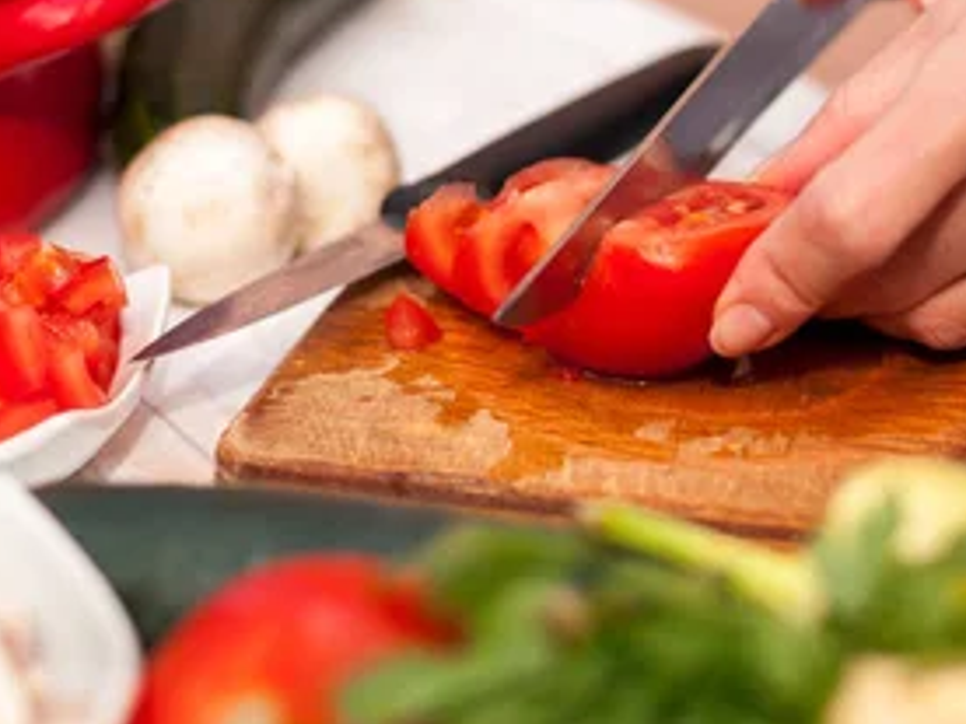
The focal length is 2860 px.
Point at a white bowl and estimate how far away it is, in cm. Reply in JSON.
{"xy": [5, 456], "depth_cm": 78.3}
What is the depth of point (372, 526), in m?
0.68
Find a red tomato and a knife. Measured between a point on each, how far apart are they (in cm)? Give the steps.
Red tomato: at (621, 278), depth ≈ 80.7 cm
Knife: at (481, 166), depth ≈ 90.3 cm
Difference across the image ≈ 5.5 cm
Depth difference = 90.3 - 80.7 = 9.6 cm
Total distance = √(difference across the image² + depth difference²) = √(5.5² + 9.6²) = 11.1 cm
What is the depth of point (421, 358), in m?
0.85
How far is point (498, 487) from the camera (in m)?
0.79
